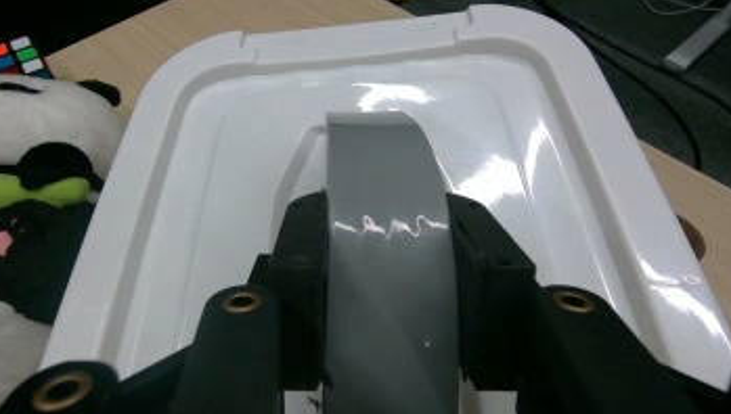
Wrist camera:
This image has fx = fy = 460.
> Measure the straight-line distance from point (633, 44) to point (30, 256).
A: 184.1 centimetres B: 394.0 centimetres C: 86.0 centimetres D: 40.2 centimetres
A: 184.1 centimetres
> Depth to point (442, 383), please.
A: 4.7 centimetres B: 13.6 centimetres C: 8.0 centimetres
C: 8.0 centimetres
> need distance point (78, 371) to point (17, 249)
A: 16.8 centimetres B: 3.6 centimetres C: 6.0 centimetres D: 10.0 centimetres
A: 16.8 centimetres
> Can you tell how far point (78, 371) is from the camera?
A: 9.4 centimetres B: 5.9 centimetres
B: 5.9 centimetres
> how far away is point (449, 383) from the camera in this shot
A: 5.3 centimetres B: 8.0 centimetres
B: 8.0 centimetres
> Which object has the greater depth, point (654, 67) or point (30, 256)?
A: point (654, 67) B: point (30, 256)
A: point (654, 67)
